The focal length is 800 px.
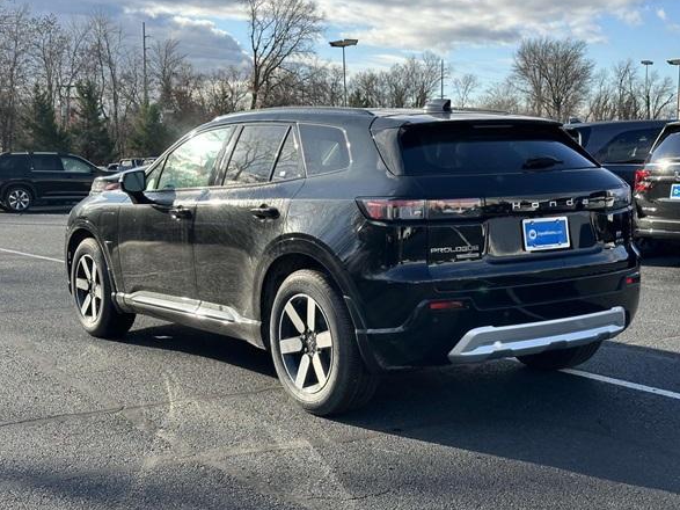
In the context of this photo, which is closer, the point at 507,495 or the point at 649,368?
the point at 507,495

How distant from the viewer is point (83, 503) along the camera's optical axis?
3431 millimetres

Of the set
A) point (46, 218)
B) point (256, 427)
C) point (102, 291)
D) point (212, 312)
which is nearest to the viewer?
point (256, 427)

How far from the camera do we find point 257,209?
476cm

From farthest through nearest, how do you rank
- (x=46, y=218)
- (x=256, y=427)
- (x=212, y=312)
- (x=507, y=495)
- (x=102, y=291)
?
1. (x=46, y=218)
2. (x=102, y=291)
3. (x=212, y=312)
4. (x=256, y=427)
5. (x=507, y=495)

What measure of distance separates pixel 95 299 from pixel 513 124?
3719 mm

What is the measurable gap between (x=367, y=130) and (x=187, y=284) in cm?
179

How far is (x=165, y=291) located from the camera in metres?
5.67

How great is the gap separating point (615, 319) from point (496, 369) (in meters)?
1.19

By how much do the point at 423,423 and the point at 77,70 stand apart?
72263 mm

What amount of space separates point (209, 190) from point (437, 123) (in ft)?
5.52

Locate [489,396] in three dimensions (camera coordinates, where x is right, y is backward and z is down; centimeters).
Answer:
(91, -490, 87)

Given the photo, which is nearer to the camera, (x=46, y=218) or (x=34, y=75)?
(x=46, y=218)

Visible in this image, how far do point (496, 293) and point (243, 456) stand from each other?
1.49 metres

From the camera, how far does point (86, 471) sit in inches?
149

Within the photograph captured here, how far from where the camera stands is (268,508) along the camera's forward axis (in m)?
3.37

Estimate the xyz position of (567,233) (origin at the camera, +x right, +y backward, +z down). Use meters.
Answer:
(1.23, -4.33, -0.12)

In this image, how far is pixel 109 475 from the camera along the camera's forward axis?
373 cm

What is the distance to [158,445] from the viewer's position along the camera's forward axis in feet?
13.4

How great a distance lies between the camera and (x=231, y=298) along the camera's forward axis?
5055mm

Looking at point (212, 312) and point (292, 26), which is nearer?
point (212, 312)

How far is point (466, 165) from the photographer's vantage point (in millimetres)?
4292

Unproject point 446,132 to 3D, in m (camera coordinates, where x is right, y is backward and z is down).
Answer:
(0.58, -4.39, -0.67)
